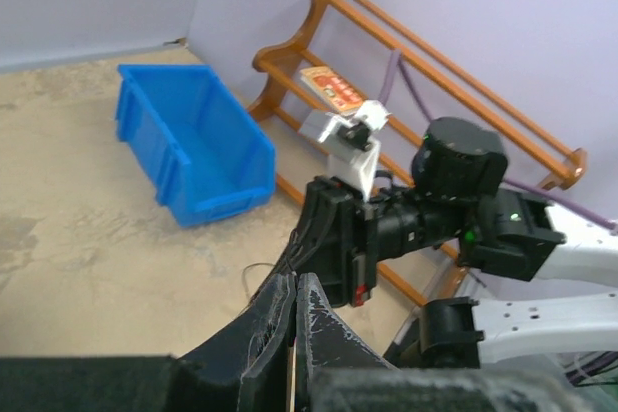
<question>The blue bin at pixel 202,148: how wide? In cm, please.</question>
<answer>17.4 centimetres</answer>
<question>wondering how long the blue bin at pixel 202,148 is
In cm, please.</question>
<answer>25.5 centimetres</answer>
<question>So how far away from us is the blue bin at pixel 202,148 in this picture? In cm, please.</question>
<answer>72.9 centimetres</answer>
